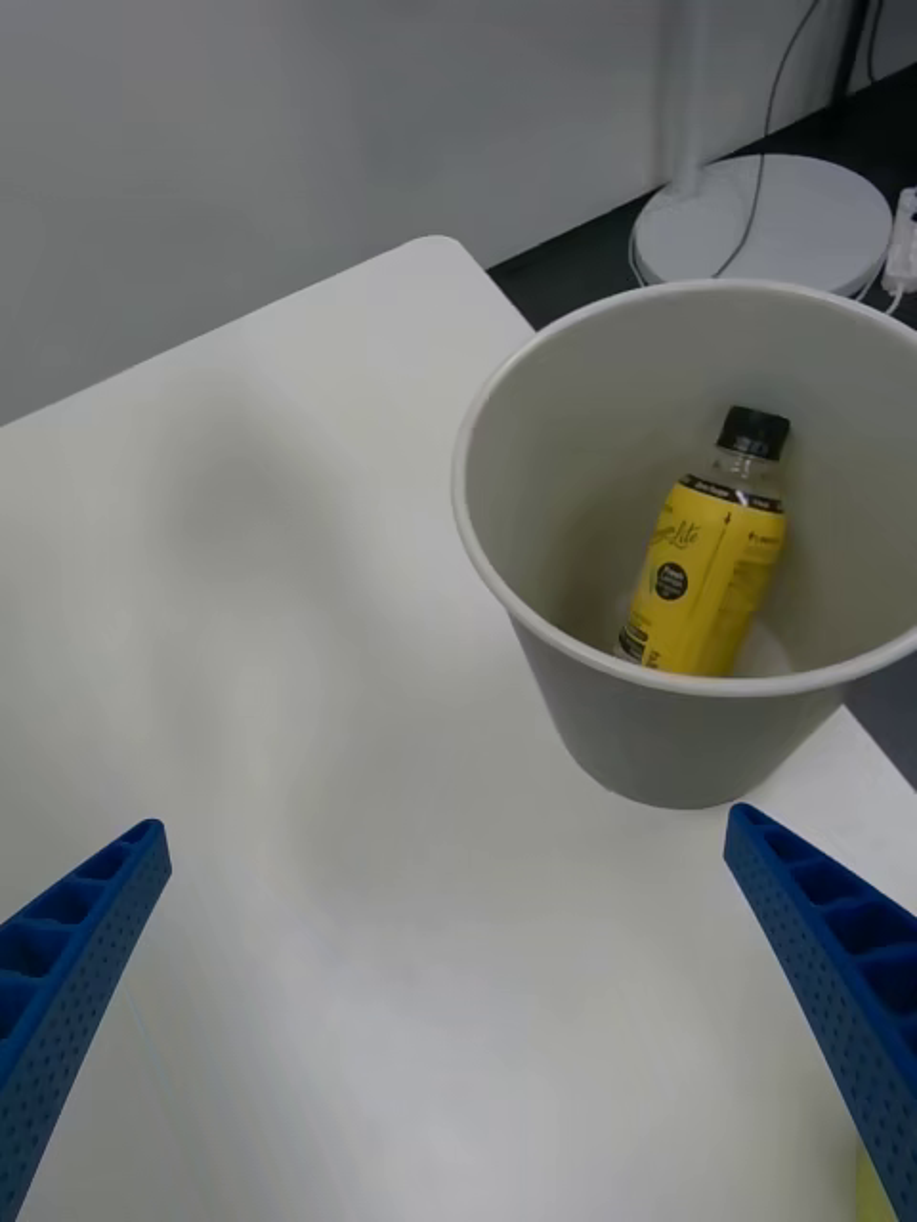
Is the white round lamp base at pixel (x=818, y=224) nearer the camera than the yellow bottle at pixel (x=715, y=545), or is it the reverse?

the yellow bottle

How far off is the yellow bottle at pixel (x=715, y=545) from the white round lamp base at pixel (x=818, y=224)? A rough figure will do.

~172 cm

